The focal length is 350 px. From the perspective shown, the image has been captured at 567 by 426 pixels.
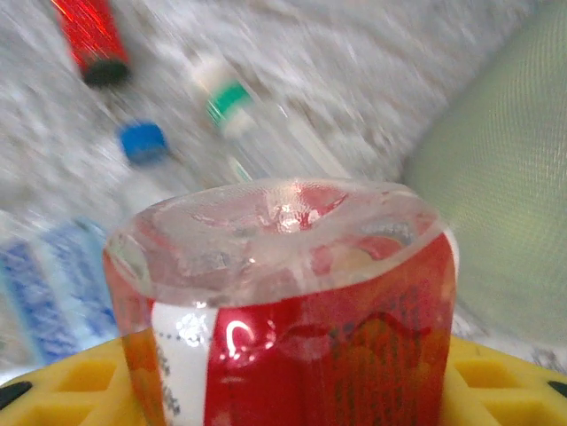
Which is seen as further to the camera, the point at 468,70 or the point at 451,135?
the point at 468,70

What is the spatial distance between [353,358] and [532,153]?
0.145 metres

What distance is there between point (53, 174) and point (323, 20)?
0.901 ft

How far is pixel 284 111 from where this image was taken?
0.988 feet

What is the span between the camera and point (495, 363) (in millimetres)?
70

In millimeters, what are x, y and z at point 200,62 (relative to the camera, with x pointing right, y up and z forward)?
(-74, 133, 304)

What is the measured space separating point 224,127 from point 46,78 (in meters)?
0.163

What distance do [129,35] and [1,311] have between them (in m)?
0.239

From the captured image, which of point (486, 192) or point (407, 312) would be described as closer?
point (407, 312)

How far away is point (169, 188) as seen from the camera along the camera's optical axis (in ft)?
0.887

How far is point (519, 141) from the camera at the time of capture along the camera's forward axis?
6.21 inches

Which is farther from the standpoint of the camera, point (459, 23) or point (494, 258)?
point (459, 23)

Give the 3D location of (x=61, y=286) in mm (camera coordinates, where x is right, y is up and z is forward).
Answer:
(-124, -40, 190)

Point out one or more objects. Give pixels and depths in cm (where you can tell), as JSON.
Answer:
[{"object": "green band", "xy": [232, 102]}, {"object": "blue cap", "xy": [143, 143], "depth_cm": 23.3}]

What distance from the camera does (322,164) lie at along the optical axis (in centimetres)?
29.2

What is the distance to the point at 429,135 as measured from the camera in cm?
26.6

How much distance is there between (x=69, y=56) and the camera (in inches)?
11.39

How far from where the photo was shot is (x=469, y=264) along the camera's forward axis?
0.704 ft
